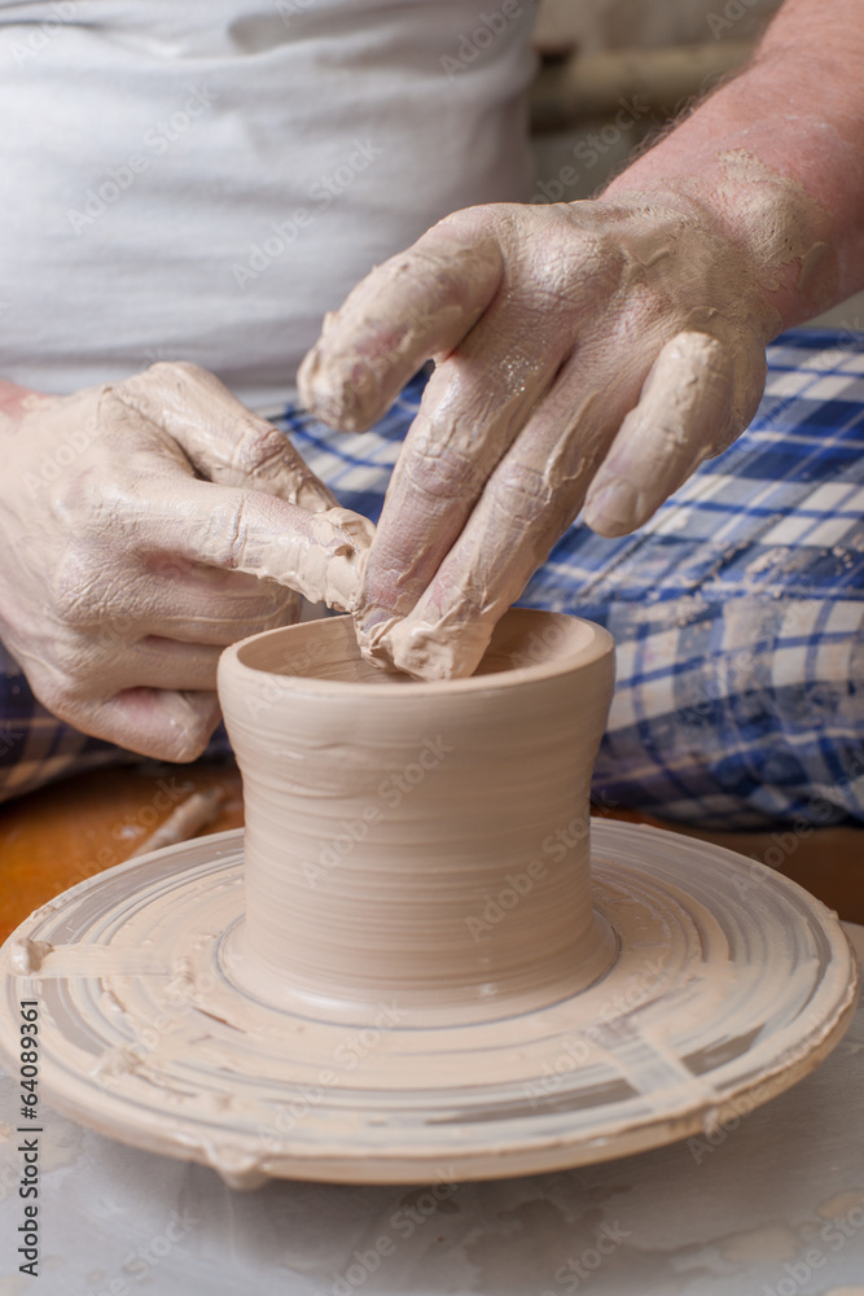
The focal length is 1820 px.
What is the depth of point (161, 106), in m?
0.795
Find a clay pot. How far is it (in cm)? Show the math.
Pixel: (417, 819)
Edge pixels: (417, 1018), (421, 683)
Apparent size = √((421 - 417)² + (1018 - 683)²) = 335 px
Actual size ≈ 10.0 cm
Distance = focal length × actual size / apparent size = 1820 × 10.0 / 335 = 54.3 cm
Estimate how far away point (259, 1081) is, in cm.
51.0
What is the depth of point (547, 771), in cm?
54.6
